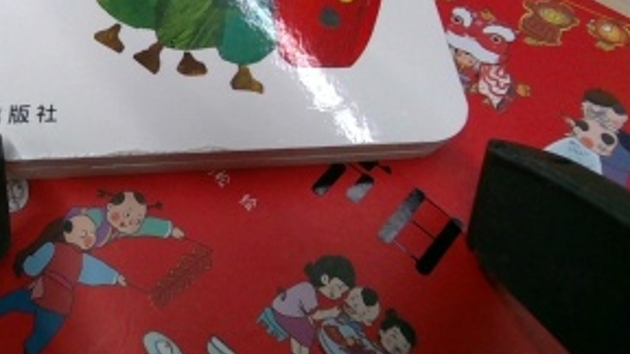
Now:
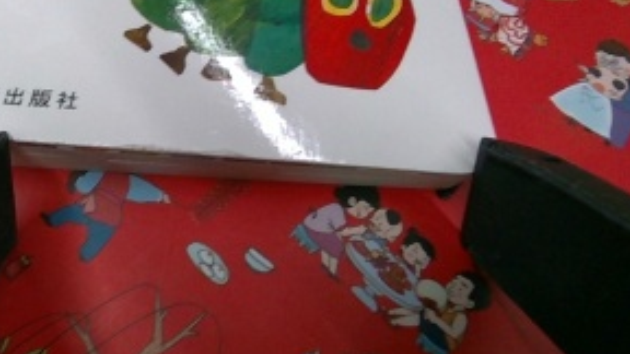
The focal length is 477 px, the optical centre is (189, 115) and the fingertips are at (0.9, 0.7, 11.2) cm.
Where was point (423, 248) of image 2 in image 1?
[403, 332]
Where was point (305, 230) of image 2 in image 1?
[273, 314]
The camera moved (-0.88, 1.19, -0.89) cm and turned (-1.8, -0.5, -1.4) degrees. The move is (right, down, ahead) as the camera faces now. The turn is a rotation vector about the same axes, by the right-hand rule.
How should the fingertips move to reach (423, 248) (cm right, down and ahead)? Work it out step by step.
Match in image 1: (403, 332)
Lens distortion: small
Without the rotation = (403, 332) rotated by (1.8, 0.5, 1.4) degrees = (400, 320)
Disparity in y = 320 - 248 = 72 px
Pixels from centre = 320 - 115 = 205 px
Depth = (focal length * move down - pixels from centre * move ahead) / disparity = (477 * 1.19 - 205 * (-0.89)) / 72 = (567.63 - (-182.45)) / 72 = 750.08 / 72 = 10.4 cm
Right of the camera = (x - centre x) * depth / focal length = (423 - 189) * 10.4 / 477 = 5.1 cm
Down from the camera = (y - centre y) * depth / focal length = (248 - 115) * 10.4 / 477 = 2.9 cm
From the fingertips = (right, down, depth) - fingertips = (5.1, 2.9, 10.4) - (0.9, 0.7, 11.2) = (4.2, 2.2, -0.8) cm
Is that point where the fingertips would close? no
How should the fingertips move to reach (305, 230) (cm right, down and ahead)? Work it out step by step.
Match in image 1: (273, 314)
Lens distortion: small
Without the rotation = (273, 314) rotated by (1.8, 0.5, 1.4) degrees = (272, 299)
Disparity in y = 299 - 230 = 69 px
Pixels from centre = 299 - 115 = 184 px
Depth = (focal length * move down - pixels from centre * move ahead) / disparity = (477 * 1.19 - 184 * (-0.89)) / 69 = (567.63 - (-163.76)) / 69 = 731.39 / 69 = 10.6 cm
Right of the camera = (x - centre x) * depth / focal length = (305 - 189) * 10.6 / 477 = 2.6 cm
Down from the camera = (y - centre y) * depth / focal length = (230 - 115) * 10.6 / 477 = 2.6 cm
From the fingertips = (right, down, depth) - fingertips = (2.6, 2.6, 10.6) - (0.9, 0.7, 11.2) = (1.7, 1.9, -0.6) cm
Is that point where the fingertips would close? maybe
